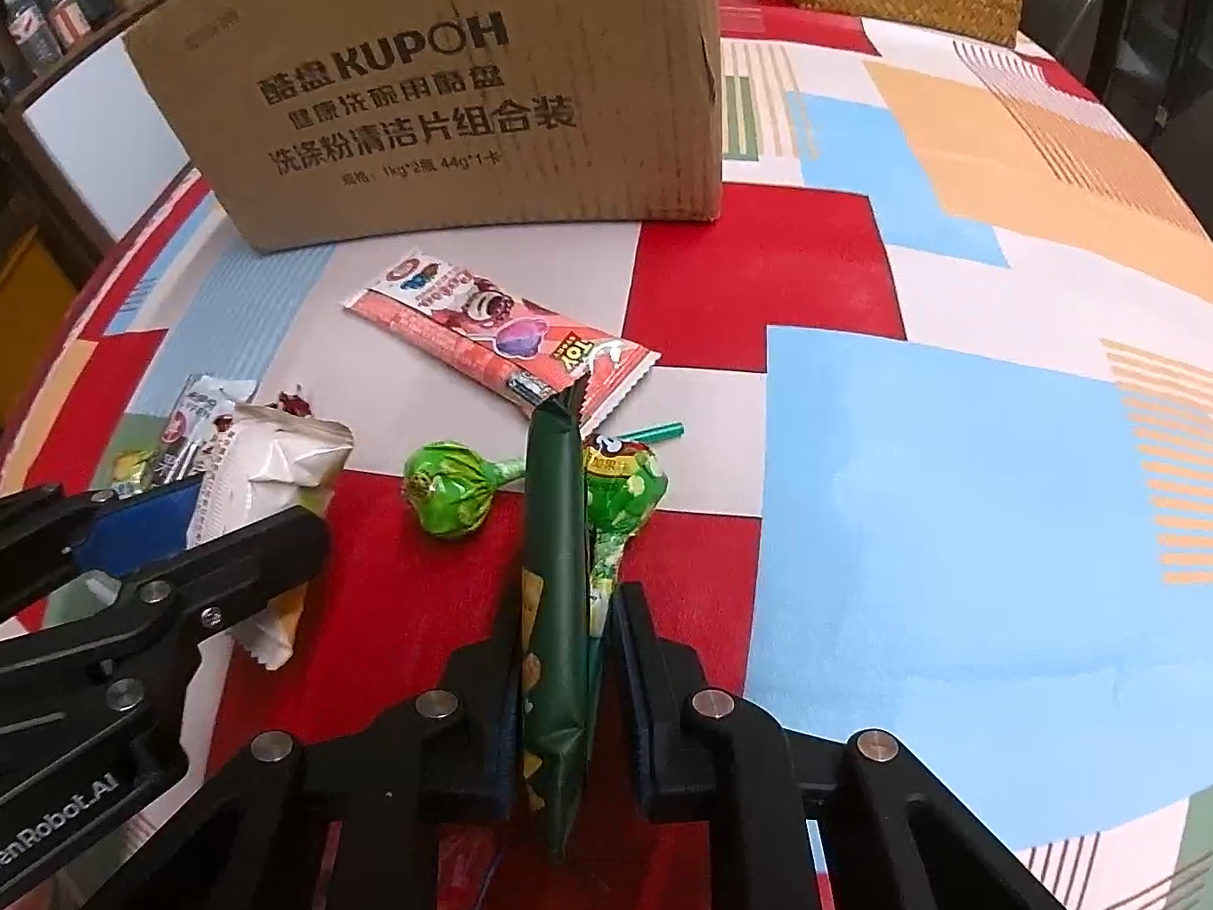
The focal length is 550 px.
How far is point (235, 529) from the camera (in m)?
0.10
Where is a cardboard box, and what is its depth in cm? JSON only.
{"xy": [486, 36], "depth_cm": 13.4}
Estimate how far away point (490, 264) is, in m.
0.20
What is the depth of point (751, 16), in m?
0.32
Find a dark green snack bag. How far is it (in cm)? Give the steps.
Pixel: (556, 523)
Edges: (521, 619), (588, 618)
Span in pixels = sqrt((588 - 521)**2 + (619 - 618)**2) = 67 px
True span ~ 1.1 cm
Distance from the camera = focal length * true span / span in pixels = 550 * 1.1 / 67 = 9.0 cm
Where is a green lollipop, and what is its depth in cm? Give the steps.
Pixel: (447, 483)
Edges: (448, 538), (468, 447)
Span in pixels = sqrt((468 - 448)**2 + (538 - 447)**2) = 93 px
True span ~ 2.5 cm
Distance from the camera = focal length * true span / span in pixels = 550 * 2.5 / 93 = 14.8 cm
